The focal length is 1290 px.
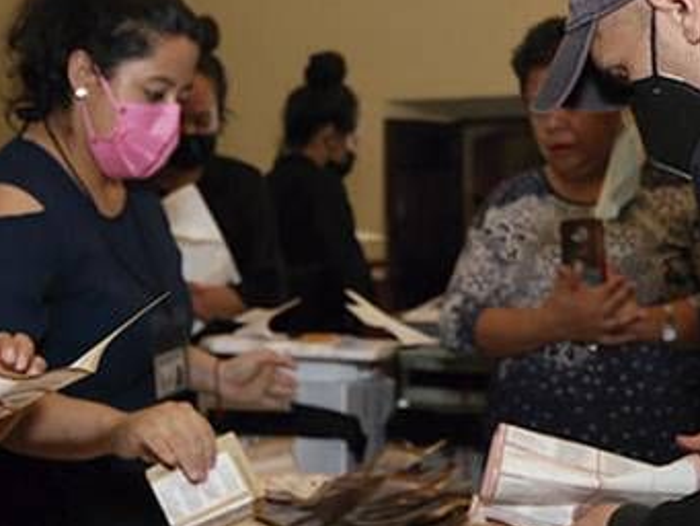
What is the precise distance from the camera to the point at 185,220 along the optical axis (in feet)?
10.2

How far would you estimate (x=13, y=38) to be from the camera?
6.50ft

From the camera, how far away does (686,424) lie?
2.32 m

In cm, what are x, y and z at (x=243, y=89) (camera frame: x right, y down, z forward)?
(-26, -42, 314)

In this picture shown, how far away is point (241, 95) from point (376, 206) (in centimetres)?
46

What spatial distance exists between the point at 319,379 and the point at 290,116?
642 mm

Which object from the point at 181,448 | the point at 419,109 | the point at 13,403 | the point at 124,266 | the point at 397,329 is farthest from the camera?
the point at 419,109

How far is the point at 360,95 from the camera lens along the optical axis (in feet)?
9.64

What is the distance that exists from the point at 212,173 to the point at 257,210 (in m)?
0.15

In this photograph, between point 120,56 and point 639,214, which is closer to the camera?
point 120,56

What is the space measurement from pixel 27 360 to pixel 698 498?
0.62m

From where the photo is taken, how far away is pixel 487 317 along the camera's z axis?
8.11 feet

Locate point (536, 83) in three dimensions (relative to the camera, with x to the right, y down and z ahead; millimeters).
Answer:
(364, -353, 2570)

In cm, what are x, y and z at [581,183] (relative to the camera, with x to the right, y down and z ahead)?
(44, -15, 251)

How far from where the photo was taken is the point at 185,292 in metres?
2.08

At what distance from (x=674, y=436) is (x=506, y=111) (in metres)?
0.80

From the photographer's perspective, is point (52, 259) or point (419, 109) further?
point (419, 109)

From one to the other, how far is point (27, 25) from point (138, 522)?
0.78 m

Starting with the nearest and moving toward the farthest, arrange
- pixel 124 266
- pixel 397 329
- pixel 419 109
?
pixel 124 266 < pixel 397 329 < pixel 419 109

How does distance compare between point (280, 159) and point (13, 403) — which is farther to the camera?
point (280, 159)

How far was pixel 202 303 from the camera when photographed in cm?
310

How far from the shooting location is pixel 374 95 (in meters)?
2.92

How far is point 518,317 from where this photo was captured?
2421 mm
